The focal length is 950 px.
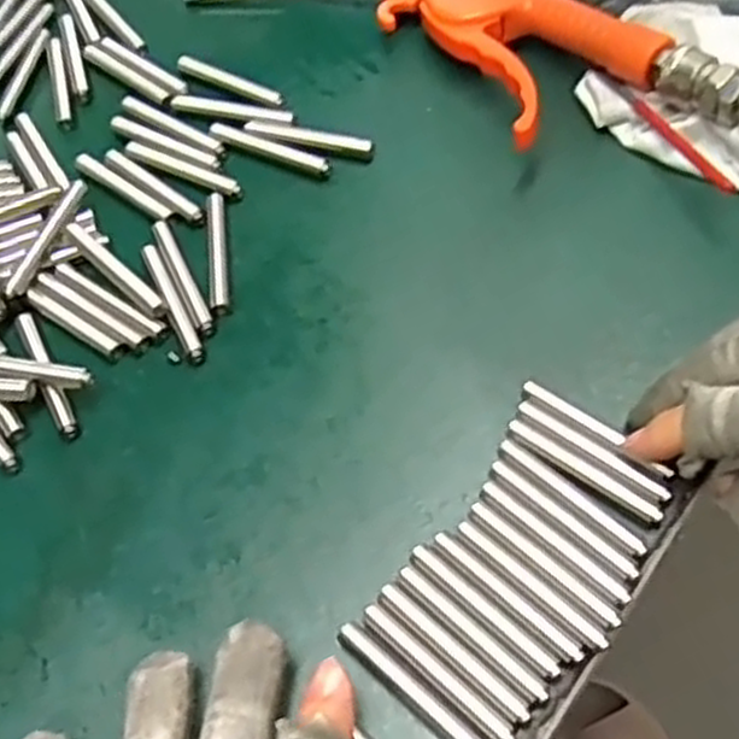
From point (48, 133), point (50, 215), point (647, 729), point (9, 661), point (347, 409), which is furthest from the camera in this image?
point (647, 729)

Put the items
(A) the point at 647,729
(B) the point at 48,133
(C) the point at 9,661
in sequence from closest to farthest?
1. (C) the point at 9,661
2. (B) the point at 48,133
3. (A) the point at 647,729

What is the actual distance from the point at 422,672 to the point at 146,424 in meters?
0.137

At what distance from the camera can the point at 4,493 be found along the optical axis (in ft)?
1.119

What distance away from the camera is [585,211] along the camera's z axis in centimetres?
38.1

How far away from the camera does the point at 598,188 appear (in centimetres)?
38.6

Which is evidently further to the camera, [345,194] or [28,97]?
[28,97]

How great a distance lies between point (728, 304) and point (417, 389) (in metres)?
0.121

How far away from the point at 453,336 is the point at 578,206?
81mm

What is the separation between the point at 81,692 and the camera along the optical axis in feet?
0.986

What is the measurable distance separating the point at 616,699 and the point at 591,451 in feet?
2.266

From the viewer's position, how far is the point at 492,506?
1.020ft

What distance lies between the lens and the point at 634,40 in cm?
38.1

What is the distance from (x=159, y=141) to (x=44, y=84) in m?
0.077

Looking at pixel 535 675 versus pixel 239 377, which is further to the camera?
pixel 239 377

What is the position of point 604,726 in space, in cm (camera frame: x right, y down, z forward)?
(22.4, 34.0, 89.8)

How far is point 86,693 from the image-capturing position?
0.300 m

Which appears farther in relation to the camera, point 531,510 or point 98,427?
point 98,427

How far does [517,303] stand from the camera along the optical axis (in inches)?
14.23

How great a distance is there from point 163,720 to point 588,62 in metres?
0.307

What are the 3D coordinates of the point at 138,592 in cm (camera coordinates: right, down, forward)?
(-7.6, 7.3, 31.6)

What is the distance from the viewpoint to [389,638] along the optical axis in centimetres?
29.2

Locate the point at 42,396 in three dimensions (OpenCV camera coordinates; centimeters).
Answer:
(-11.9, 1.0, 35.3)
